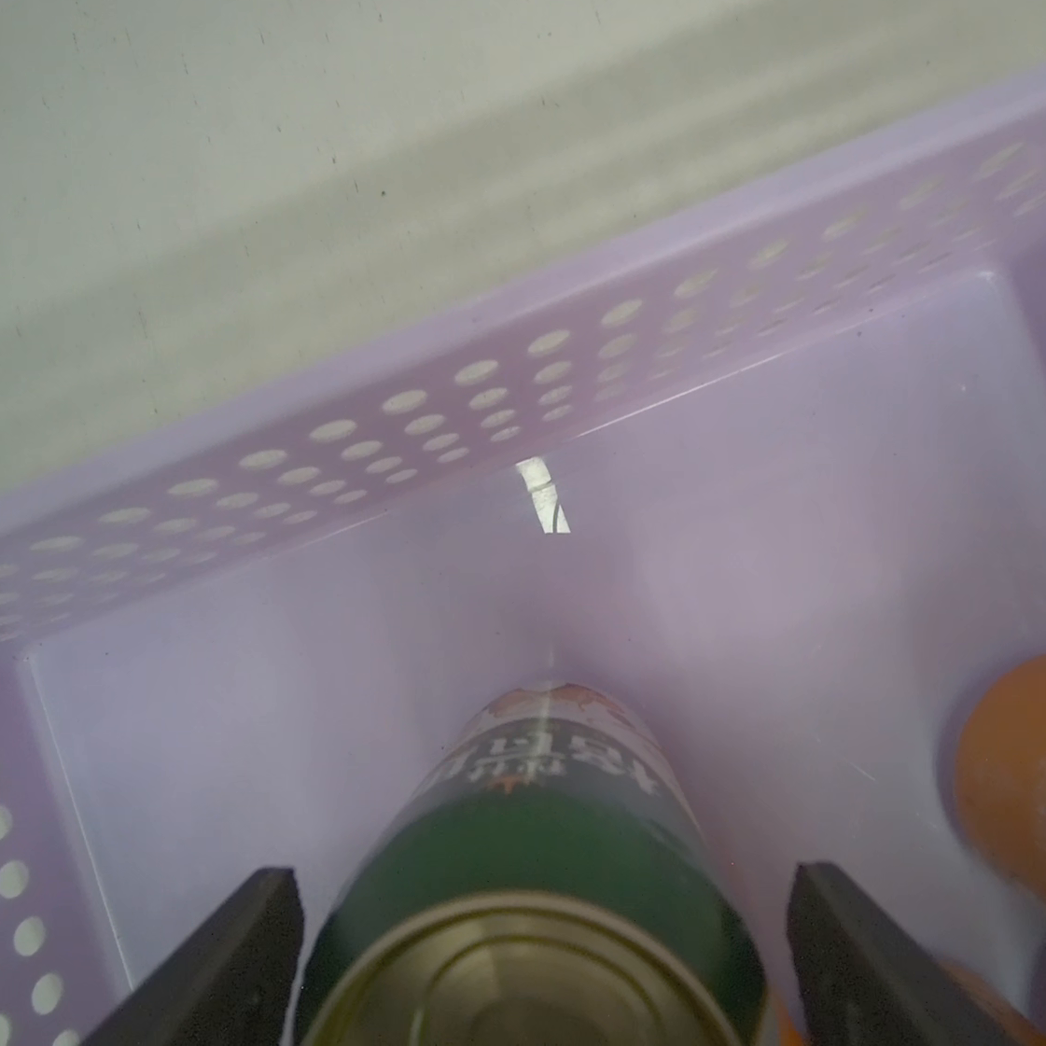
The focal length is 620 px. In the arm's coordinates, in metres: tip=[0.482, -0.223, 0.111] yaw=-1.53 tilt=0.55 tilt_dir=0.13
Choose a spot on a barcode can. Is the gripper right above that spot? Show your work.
Barcode can: pixel (531, 919)
Spot straight below the gripper: (508, 877)
Offset right in the picture ~ 0.004 m
Offset up in the picture ~ 0.010 m (measured in the arm's xy plane; from this camera angle, the point appears below the landing spot)
Picture right, in the arm's axes = (cos(yaw), sin(yaw)) = (cos(-1.53), sin(-1.53)) = (0.041, -0.999)
Picture up, in the arm's axes = (-sin(yaw), cos(yaw)) = (0.999, 0.041)
Move = offset right * picture right + offset up * picture up = 0.004 * (0.041, -0.999) + 0.010 * (0.999, 0.041) = (0.010, -0.004) m
Target = tip + move = (0.482, -0.223) + (0.010, -0.004) = (0.492, -0.227) m
Distance to move = sqrt(0.010**2 + (-0.004)**2) = 0.011 m
Lined up (within 0.02 m)? 0.011 < 0.02, so yes
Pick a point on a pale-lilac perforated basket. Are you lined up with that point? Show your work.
Pale-lilac perforated basket: pixel (936, 413)
Spot straight below the gripper: (508, 877)
Offset right in the picture ~ 0.118 m
Offset up in the picture ~ 0.084 m
Picture right, in the arm's axes = (cos(yaw), sin(yaw)) = (cos(-1.53), sin(-1.53)) = (0.041, -0.999)
Picture up, in the arm's axes = (-sin(yaw), cos(yaw)) = (0.999, 0.041)
Move = offset right * picture right + offset up * picture up = 0.118 * (0.041, -0.999) + 0.084 * (0.999, 0.041) = (0.089, -0.114) m
Target = tip + move = (0.482, -0.223) + (0.089, -0.114) = (0.571, -0.337) m
Distance to move = sqrt(0.089**2 + (-0.114)**2) = 0.145 m
Lined up (within 0.02 m)? 0.145 >= 0.02, so no
